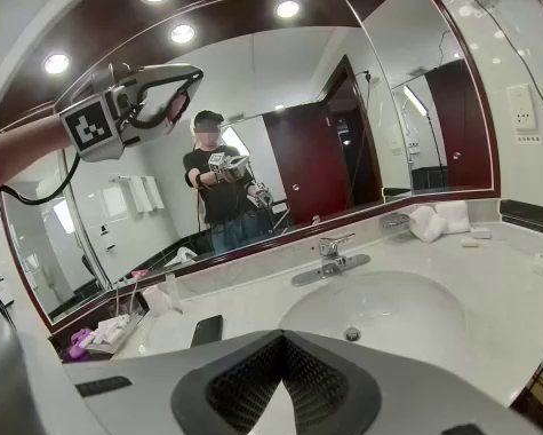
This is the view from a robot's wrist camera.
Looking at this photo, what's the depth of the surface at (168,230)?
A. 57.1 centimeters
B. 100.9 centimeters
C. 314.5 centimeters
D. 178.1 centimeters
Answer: D. 178.1 centimeters
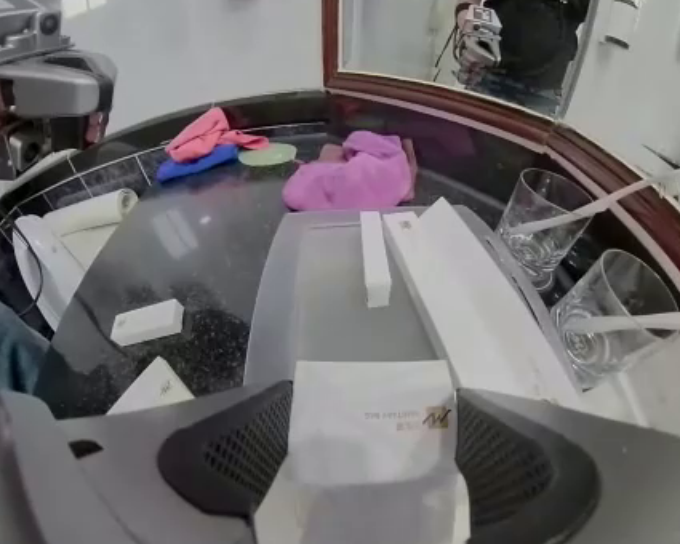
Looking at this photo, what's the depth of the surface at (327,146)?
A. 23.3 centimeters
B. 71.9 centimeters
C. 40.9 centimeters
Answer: C. 40.9 centimeters
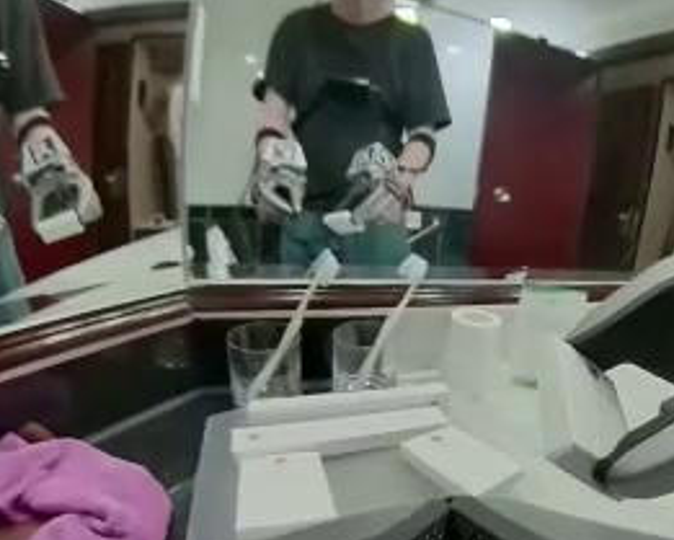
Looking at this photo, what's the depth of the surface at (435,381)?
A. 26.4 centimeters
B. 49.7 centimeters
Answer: B. 49.7 centimeters
